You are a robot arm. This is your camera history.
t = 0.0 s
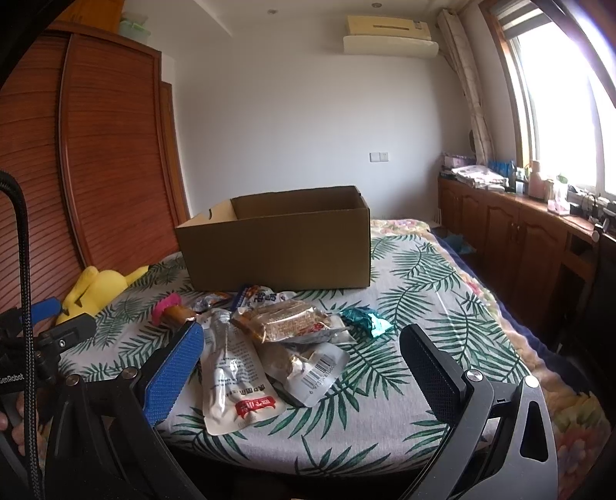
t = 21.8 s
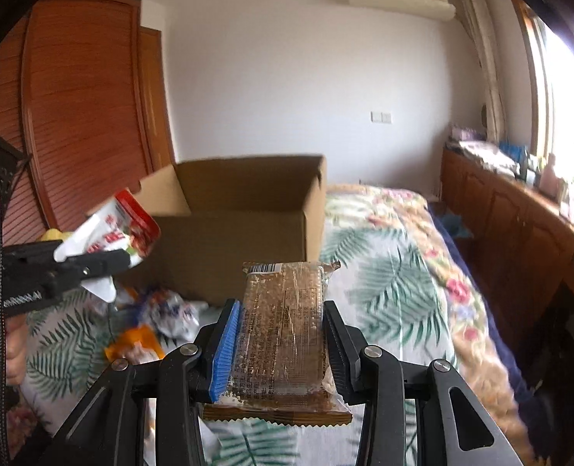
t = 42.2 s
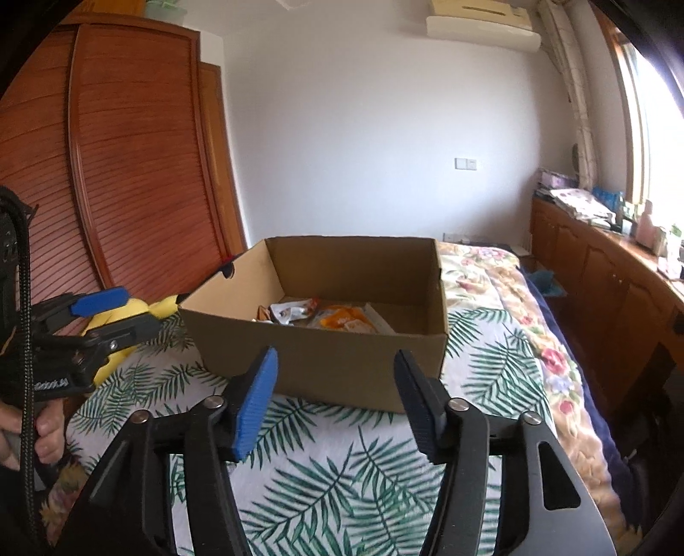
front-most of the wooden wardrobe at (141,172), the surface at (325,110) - The wooden wardrobe at (141,172).
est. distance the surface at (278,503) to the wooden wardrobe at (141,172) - 1.14 metres.
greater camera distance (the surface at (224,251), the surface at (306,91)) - The surface at (306,91).
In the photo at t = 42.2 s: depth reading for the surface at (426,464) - 0.20 metres.
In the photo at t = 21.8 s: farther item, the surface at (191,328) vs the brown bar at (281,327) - The surface at (191,328).
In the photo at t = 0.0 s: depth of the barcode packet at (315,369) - 0.21 metres.
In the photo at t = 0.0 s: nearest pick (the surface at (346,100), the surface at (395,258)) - The surface at (395,258).
